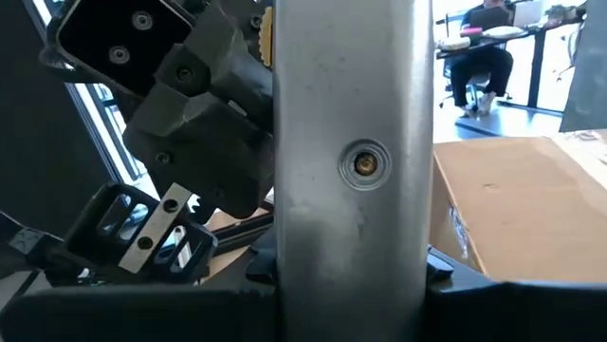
The camera is separated from the spot at pixel (187,152) by 13.9 centimeters.
The range from the camera to the grey metal bar located at (346,171) is 5.9 centimeters.
The spot at pixel (24,115) is at a depth of 207.5 centimeters.
The depth of the spot at pixel (166,48) is 15.1 centimeters.
In camera coordinates, the spot at pixel (498,111) has a depth of 325.2 centimeters.
The z-distance from the camera to the spot at pixel (524,72) is 314.3 centimeters.
In the depth comparison of the spot at pixel (547,206) and the spot at pixel (264,139), the closer one is the spot at pixel (264,139).
A straight line from the spot at pixel (166,48) to the grey metal bar located at (346,171) would be 13.4 centimeters long.
